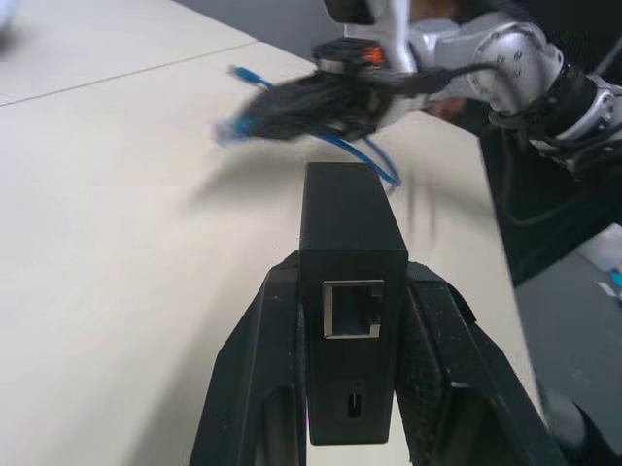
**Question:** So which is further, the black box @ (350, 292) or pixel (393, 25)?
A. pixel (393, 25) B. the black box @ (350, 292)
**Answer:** A

